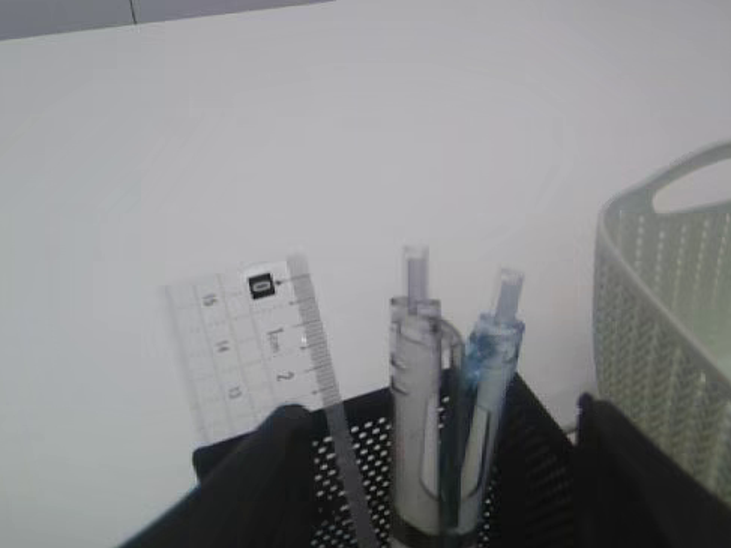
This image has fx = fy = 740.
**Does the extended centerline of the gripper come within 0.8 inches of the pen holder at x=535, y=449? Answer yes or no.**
no

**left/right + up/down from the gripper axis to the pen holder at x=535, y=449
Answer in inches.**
In the gripper frame, pointing the fingers straight at the pen holder at x=535, y=449 calls for a shift of 1 inch right and 1 inch down.

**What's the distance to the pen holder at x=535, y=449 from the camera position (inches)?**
The pen holder at x=535, y=449 appears at a camera distance of 6 inches.

